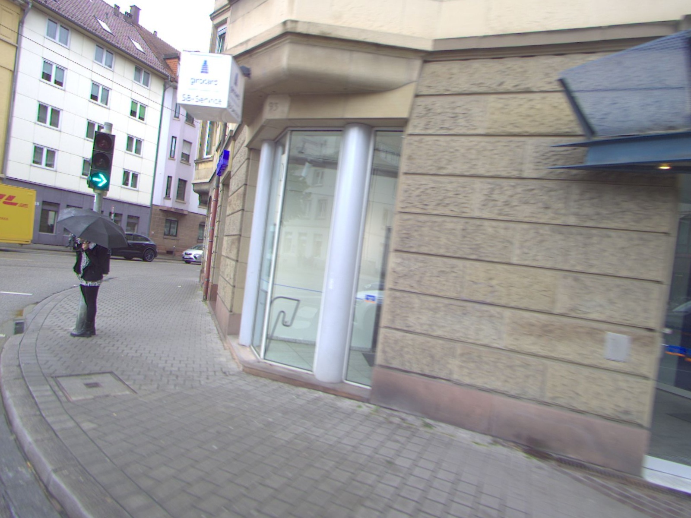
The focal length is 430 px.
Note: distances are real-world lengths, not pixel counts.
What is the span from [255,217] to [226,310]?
6.37 feet

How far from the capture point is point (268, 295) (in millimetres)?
5187

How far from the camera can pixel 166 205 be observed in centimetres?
3651

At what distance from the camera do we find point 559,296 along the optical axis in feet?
12.4

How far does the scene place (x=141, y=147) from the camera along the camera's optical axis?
34.2m

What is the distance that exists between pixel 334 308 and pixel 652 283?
2949 millimetres

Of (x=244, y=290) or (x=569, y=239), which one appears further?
(x=244, y=290)

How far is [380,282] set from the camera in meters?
6.96

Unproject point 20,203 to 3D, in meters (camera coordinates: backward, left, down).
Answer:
(-19.45, 14.75, -2.42)

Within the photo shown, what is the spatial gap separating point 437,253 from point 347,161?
143 centimetres

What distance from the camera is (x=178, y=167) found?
3688 centimetres

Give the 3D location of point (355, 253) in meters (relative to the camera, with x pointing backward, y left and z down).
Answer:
(-4.76, -0.11, -0.06)

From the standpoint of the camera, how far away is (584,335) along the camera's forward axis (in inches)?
144

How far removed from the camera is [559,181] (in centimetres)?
385

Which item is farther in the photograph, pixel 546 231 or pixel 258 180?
pixel 258 180

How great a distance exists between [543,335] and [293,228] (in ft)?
14.0

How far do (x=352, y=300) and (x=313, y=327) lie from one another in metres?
2.32

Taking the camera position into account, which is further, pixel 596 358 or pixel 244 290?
pixel 244 290

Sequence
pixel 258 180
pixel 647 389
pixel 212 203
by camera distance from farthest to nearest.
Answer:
pixel 212 203 > pixel 258 180 > pixel 647 389

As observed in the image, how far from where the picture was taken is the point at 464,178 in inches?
165

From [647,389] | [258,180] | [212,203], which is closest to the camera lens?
[647,389]

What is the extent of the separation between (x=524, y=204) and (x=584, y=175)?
1.72 ft

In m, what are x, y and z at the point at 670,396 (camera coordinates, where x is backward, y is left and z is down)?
(-6.81, -5.24, 2.14)
